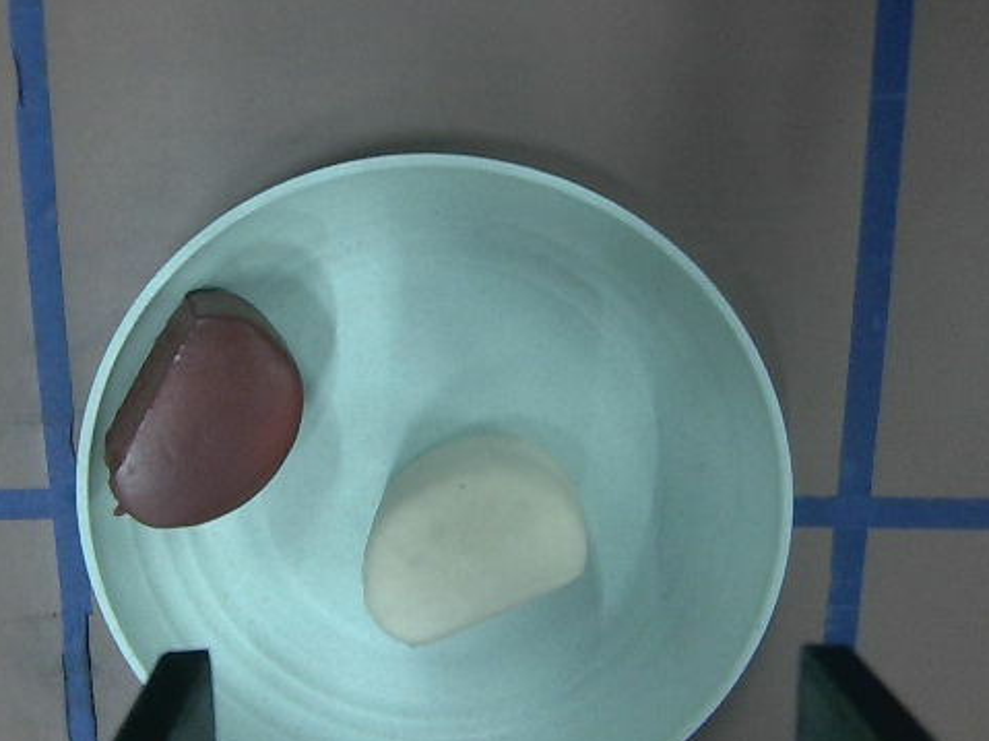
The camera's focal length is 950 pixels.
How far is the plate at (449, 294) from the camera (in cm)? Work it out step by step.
Actual size ≈ 19.6 cm
Edges: (79, 486), (789, 486)
Apparent size = 789 - 79 = 710 px
Depth = focal length · actual size / apparent size = 950 · 19.6 / 710 = 26.2 cm
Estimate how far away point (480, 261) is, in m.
0.273
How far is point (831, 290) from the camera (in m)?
0.273
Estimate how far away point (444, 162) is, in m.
0.246
